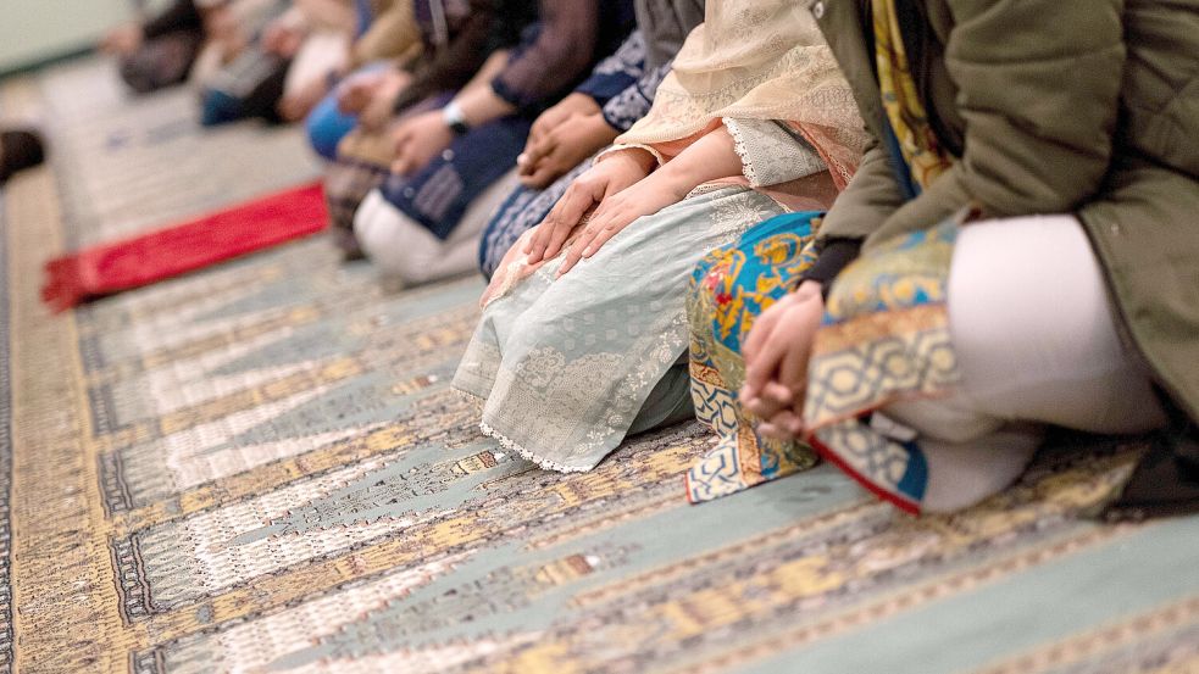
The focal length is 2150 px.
### i need the depth for the red prayer mat
(A) 8 feet (B) 13 feet
B

